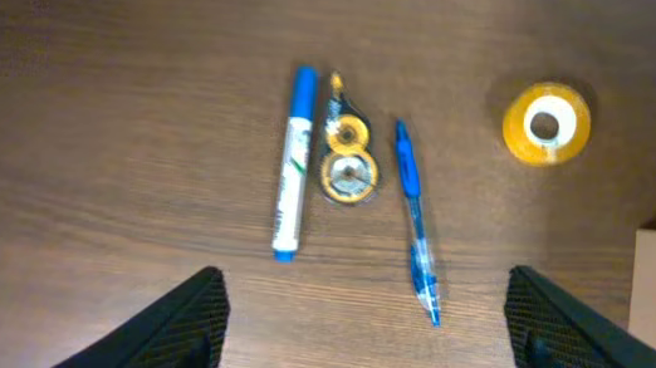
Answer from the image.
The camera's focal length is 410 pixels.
Q1. If the gripper shifted slightly right, as seen from its camera, would its distance to the tape roll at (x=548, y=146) become smaller or larger?
A1. smaller

Q2. If this photo were mirrored side-to-side, on which side of centre would the tape roll be: right or left?
A2. left

